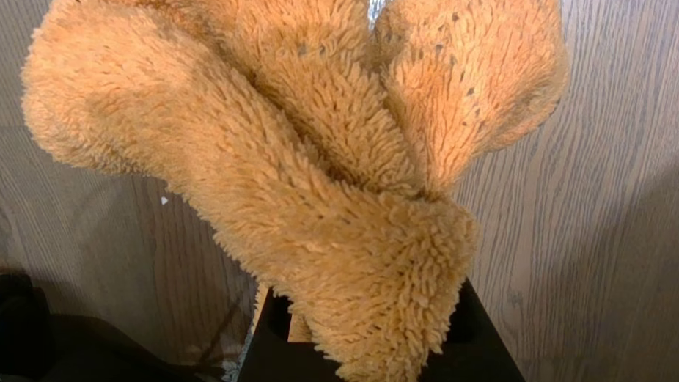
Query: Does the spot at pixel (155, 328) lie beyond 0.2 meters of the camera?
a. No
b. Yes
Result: b
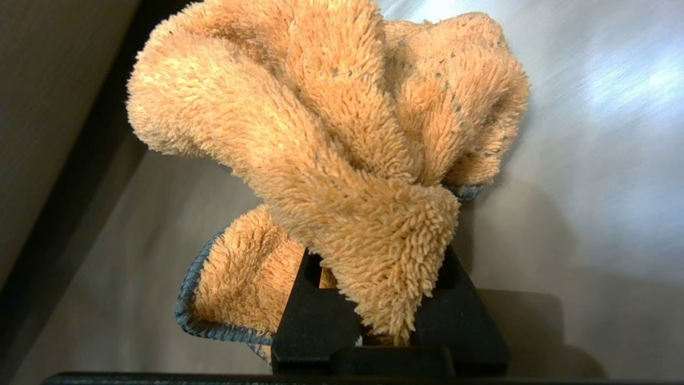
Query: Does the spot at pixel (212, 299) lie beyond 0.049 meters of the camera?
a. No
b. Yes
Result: b
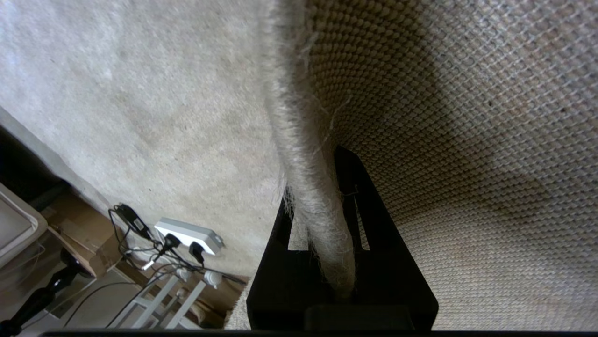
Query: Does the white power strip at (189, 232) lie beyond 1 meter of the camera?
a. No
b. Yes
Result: a
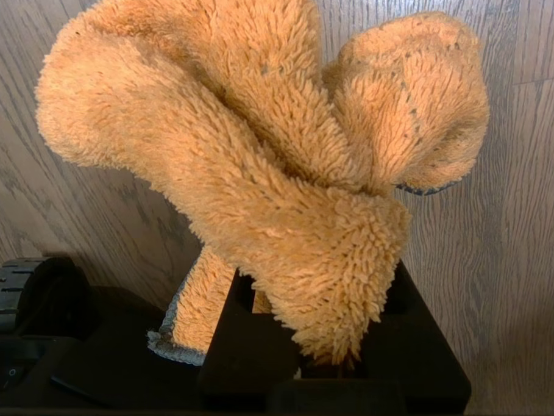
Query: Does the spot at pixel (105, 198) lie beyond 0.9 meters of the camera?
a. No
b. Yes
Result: a
